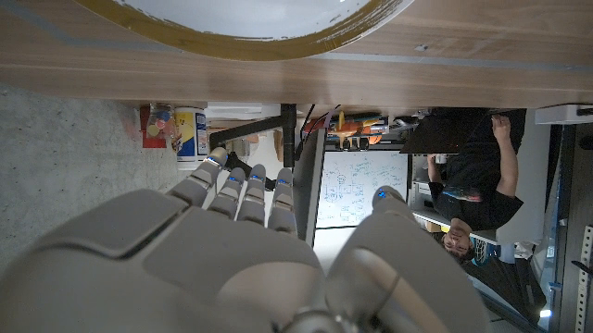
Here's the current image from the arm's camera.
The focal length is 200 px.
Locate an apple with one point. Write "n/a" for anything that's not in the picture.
n/a
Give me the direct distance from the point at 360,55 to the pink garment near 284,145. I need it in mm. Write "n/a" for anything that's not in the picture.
n/a
